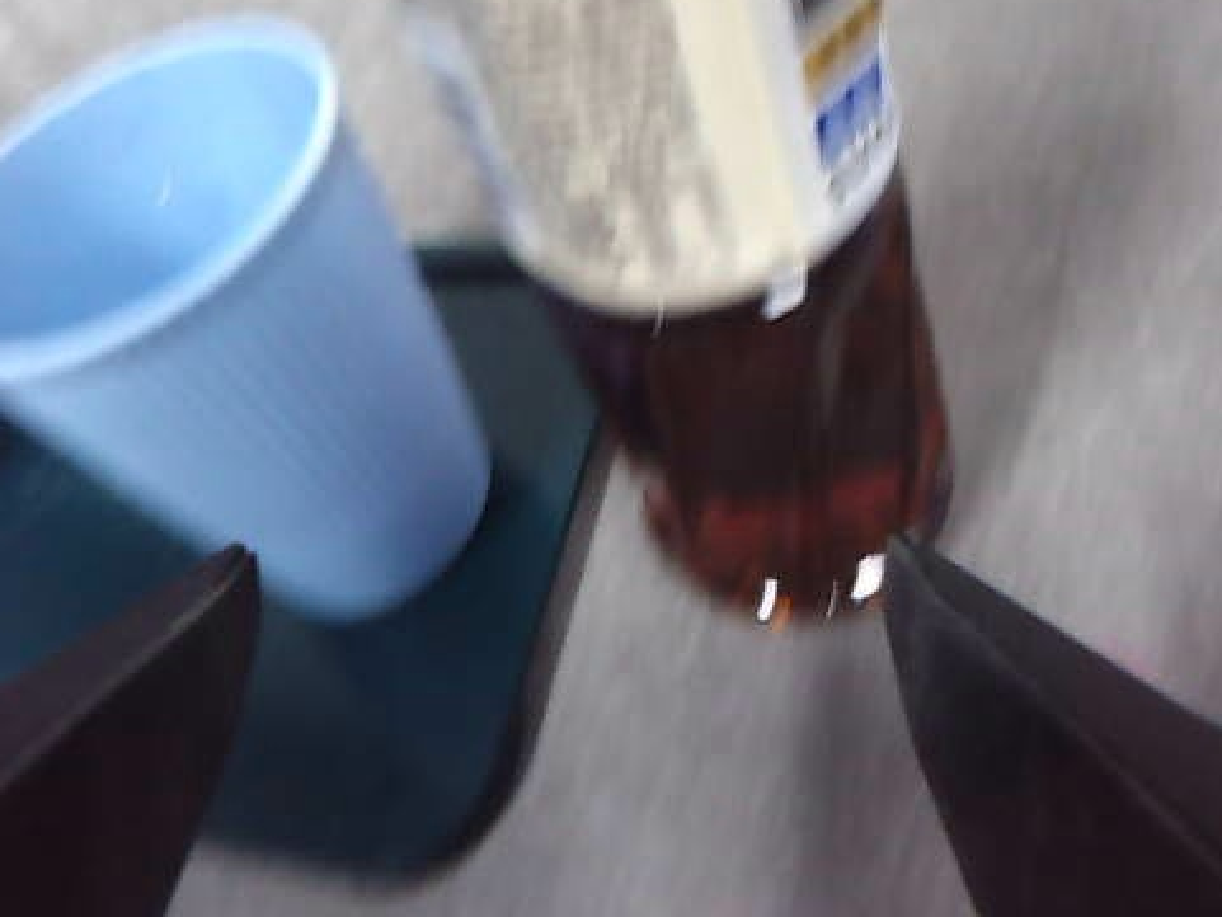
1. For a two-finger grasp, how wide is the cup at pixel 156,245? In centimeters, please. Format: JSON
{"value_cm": 7.8}
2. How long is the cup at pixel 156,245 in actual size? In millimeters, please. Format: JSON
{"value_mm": 116}
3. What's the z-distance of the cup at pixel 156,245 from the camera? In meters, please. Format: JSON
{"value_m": 0.251}
